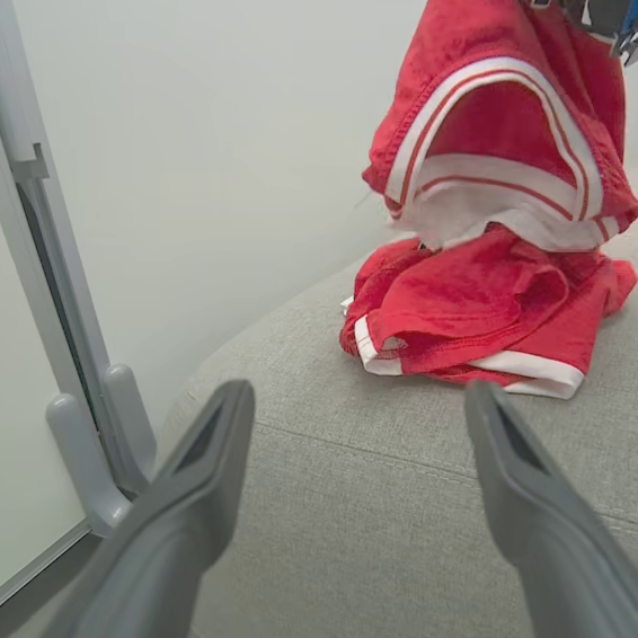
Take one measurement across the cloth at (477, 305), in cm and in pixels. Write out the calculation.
True size ≈ 16.0 cm
Endpoints: (355, 288), (599, 322)
Size in the image = √((599 - 355)² + (322 - 288)²) = 246 px
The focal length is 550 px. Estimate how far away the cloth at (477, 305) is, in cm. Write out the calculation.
Depth = focal length × true size / size in the image = 550 × 16.0 / 246 = 35.8 cm
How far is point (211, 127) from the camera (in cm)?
74.8
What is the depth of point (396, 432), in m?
0.329
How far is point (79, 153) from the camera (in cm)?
58.8
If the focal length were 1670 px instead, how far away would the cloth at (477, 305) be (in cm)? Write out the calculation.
Depth = focal length × true size / size in the image = 1670 × 16.0 / 246 = 108.6 cm
